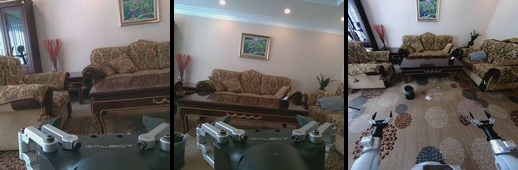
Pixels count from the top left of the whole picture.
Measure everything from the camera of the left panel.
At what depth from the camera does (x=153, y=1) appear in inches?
131.02

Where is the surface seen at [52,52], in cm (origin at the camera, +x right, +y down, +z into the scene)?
(-66.4, -67.0, 360.0)

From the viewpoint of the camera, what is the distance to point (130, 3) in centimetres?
339.5

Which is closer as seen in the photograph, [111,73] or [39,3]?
[111,73]

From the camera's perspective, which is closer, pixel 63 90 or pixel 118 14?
pixel 63 90

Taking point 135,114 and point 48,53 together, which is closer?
point 135,114

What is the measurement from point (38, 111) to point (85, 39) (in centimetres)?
237.5

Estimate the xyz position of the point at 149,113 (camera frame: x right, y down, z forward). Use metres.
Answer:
(0.863, 0.379, 2.319)

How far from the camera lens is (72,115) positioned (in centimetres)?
260.3

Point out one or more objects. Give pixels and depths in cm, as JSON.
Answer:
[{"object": "table", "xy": [164, 87], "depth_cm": 160.5}]

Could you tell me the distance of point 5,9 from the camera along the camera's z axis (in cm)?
333.7

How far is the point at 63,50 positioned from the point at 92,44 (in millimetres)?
623

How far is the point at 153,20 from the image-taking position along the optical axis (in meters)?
3.403

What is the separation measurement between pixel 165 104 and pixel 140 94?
0.258 m

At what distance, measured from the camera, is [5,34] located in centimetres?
340.8

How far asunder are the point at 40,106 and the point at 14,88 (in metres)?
0.272

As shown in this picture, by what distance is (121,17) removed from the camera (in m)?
3.469

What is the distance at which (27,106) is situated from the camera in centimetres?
148.5
